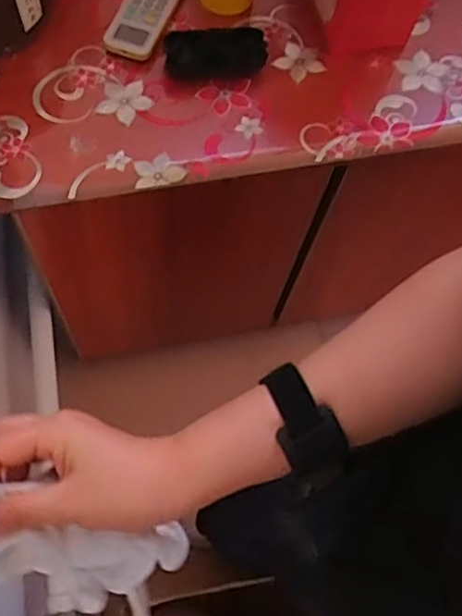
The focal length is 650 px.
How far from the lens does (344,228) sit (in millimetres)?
1011

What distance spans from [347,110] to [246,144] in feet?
0.43

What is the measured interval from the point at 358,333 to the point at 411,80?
0.45m

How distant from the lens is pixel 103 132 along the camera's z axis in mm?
670

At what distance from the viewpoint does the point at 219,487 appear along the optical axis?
38.3 centimetres

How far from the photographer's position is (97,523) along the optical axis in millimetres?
371

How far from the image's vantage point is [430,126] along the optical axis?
709 mm

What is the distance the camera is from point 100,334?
118.1 cm

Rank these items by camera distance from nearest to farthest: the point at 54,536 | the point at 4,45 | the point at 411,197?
the point at 54,536
the point at 4,45
the point at 411,197

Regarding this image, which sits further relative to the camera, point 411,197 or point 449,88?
point 411,197

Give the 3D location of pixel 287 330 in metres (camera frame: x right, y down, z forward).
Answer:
(0.115, 0.042, 1.361)

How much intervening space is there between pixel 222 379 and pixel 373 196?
63.9 cm

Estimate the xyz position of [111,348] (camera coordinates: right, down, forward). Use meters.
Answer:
(-0.227, 0.072, 1.237)

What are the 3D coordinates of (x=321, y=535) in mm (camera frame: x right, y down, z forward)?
(52, 130, 399)

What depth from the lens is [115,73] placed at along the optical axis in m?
0.70

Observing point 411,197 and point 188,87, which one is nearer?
point 188,87

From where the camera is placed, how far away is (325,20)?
2.414 feet

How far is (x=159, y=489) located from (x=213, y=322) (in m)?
0.92

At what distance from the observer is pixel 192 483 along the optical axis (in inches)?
15.00

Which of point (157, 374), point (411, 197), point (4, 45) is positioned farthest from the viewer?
point (157, 374)

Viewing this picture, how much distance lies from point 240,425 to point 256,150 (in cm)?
38.8

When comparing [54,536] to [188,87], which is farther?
[188,87]

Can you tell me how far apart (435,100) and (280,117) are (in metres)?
0.18
